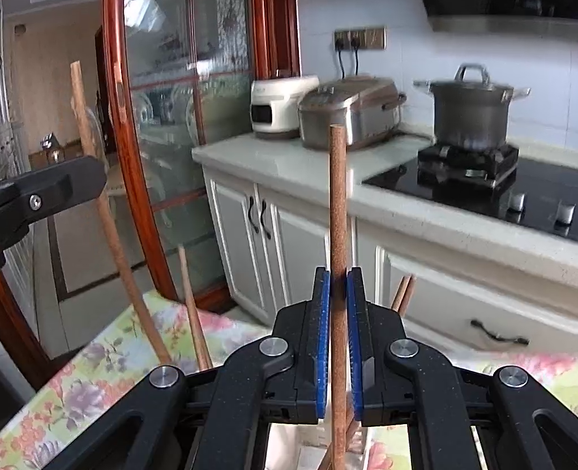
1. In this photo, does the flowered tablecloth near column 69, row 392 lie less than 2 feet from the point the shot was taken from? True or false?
true
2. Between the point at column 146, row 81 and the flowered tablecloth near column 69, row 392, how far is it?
Somewhere around 3.9 feet.
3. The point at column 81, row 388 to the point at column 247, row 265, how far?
Just about 3.0 feet.
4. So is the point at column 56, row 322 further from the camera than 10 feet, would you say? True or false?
false
